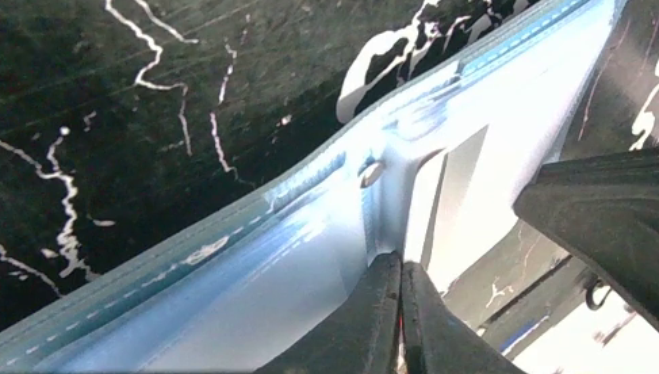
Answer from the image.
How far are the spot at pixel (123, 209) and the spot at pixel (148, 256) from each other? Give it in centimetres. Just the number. 0.9
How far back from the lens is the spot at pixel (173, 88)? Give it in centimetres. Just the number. 8.6
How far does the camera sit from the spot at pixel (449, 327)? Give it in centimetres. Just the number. 9.4
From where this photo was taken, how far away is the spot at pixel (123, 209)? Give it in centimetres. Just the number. 9.6
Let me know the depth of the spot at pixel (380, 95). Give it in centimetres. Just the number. 11.5
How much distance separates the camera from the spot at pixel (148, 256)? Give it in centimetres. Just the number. 10.0
